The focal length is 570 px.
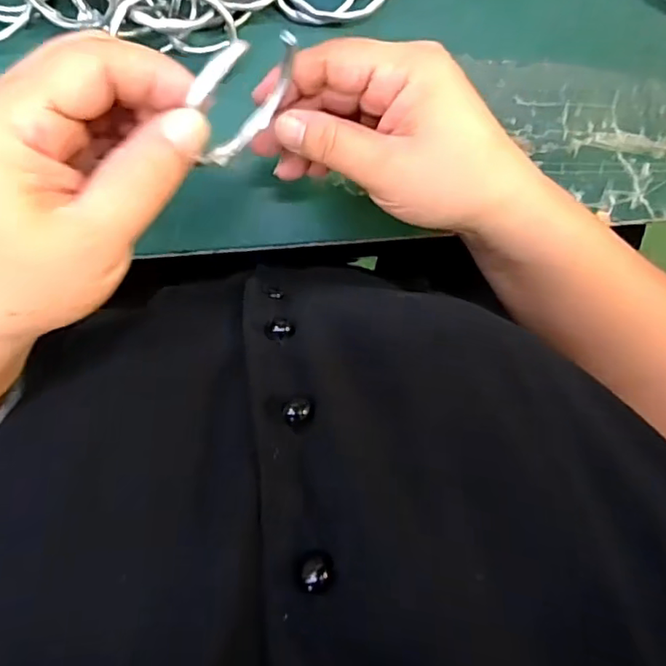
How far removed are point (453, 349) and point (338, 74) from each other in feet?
0.391

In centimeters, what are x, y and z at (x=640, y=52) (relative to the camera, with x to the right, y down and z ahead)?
(17.6, -16.3, 33.5)

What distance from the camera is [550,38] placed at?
32.7 centimetres

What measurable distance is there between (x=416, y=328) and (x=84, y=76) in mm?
145

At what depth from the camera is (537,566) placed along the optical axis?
17.2cm

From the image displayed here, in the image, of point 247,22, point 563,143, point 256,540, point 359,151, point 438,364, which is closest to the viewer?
point 256,540

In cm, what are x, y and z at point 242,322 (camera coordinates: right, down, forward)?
(-3.7, -0.5, 22.7)

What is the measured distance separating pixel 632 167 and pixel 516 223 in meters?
0.156

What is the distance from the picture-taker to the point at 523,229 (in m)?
0.245

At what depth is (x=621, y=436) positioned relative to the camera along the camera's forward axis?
211 mm

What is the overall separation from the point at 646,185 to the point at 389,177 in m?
0.202

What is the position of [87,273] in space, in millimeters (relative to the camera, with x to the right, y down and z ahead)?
(-77, -19, 172)

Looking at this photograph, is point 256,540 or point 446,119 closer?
point 256,540

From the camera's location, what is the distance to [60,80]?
0.154 meters

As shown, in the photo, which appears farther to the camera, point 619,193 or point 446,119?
point 619,193

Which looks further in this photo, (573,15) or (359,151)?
(573,15)

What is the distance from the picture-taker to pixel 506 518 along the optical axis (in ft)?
0.589

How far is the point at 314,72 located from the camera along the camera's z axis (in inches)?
8.99

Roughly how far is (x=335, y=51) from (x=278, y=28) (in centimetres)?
11.3

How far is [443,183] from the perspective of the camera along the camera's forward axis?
0.229m

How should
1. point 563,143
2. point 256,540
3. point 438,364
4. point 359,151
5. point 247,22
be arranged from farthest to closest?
point 563,143 > point 247,22 > point 359,151 > point 438,364 > point 256,540

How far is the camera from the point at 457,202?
0.234m

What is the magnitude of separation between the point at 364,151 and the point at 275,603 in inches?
6.53
